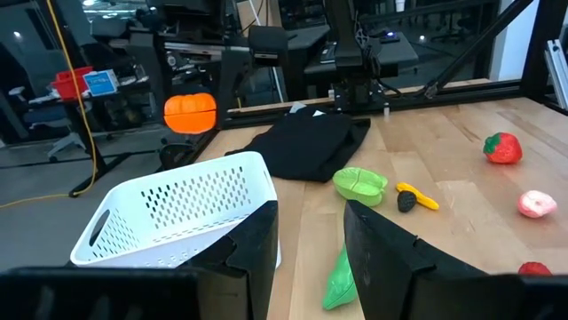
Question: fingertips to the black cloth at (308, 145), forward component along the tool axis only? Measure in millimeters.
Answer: 414mm more.

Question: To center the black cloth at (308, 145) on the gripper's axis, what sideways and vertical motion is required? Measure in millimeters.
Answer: It's 28mm right and 95mm down.

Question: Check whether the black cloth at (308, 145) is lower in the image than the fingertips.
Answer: No.

